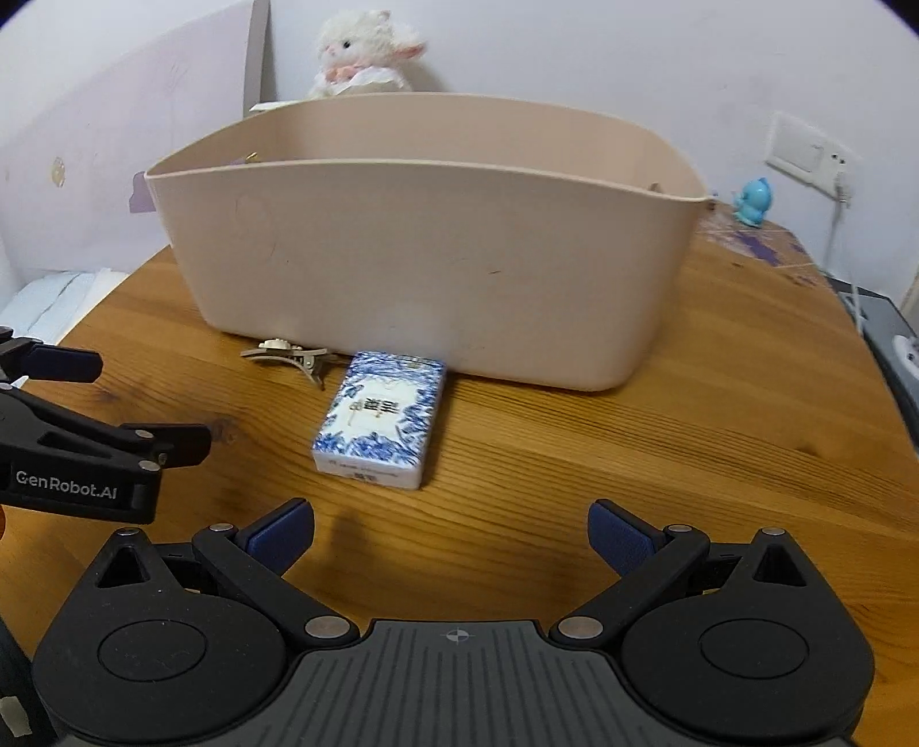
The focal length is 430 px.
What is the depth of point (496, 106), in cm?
26.9
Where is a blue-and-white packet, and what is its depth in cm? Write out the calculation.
Position in the image: (381, 419)
Opposite edges: (331, 405), (432, 429)
Span in pixels = √((432 - 331)² + (429 - 405)²) = 104 px
Real span ≈ 4.7 cm
Distance = focal length × real span / span in pixels = 430 × 4.7 / 104 = 19.4 cm
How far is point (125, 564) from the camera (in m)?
0.07
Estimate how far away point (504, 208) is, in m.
0.14
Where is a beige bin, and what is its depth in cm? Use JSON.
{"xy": [436, 258], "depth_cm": 16.2}
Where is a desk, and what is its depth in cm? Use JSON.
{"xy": [717, 414], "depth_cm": 21.8}
